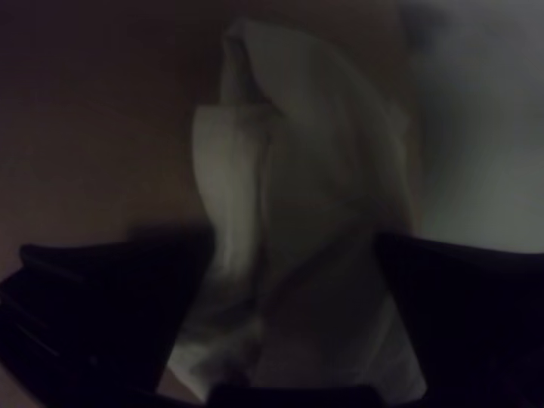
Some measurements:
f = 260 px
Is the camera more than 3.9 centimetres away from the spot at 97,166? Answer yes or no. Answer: yes
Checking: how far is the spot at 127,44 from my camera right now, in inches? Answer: 3.4 inches
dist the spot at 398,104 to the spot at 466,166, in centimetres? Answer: 27.2 centimetres
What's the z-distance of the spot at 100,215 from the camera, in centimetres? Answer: 9.0 centimetres
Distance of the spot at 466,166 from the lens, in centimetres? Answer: 44.4 centimetres
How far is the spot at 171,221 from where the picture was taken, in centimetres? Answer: 11.3 centimetres
